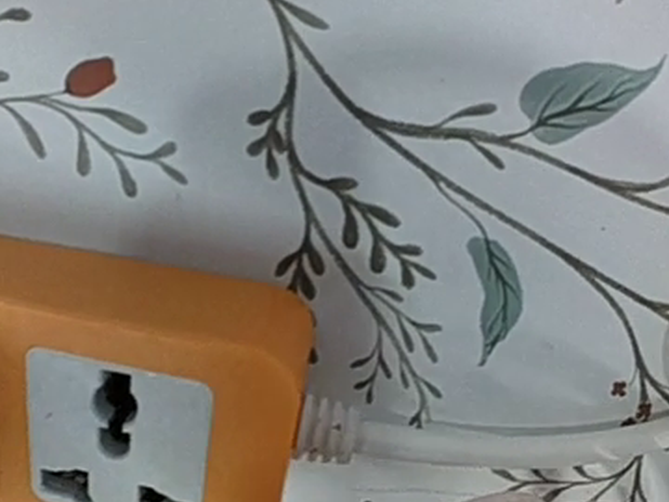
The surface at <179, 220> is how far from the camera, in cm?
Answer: 12.4 cm
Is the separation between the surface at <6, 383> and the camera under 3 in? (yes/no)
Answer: no
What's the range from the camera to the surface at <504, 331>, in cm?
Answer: 12.8 cm
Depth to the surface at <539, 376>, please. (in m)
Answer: 0.131 m
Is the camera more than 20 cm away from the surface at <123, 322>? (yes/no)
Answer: no
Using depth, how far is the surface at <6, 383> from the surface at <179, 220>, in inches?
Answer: 1.8 in
